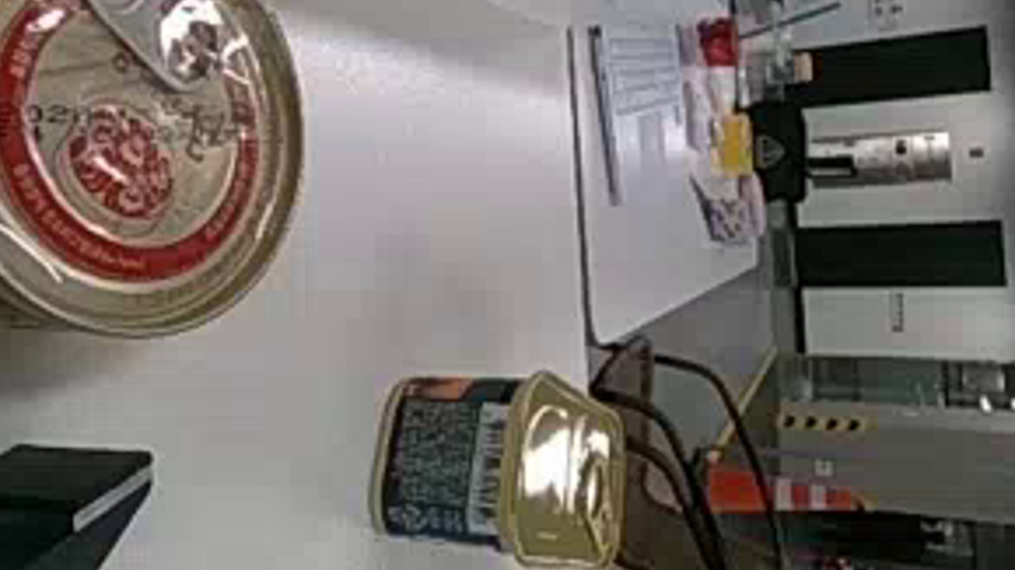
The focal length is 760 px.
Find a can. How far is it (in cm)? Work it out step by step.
Pixel: (498, 477)
Endpoints: (494, 547), (505, 383)
Size in the image = sqrt((505 - 494)^2 + (547 - 383)^2) = 164 px
Real size ≈ 4.6 cm
Distance = focal length * real size / size in the image = 760 * 4.6 / 164 = 21.3 cm
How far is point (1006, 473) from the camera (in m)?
3.623
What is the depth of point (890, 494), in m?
3.910
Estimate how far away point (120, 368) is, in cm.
15.8
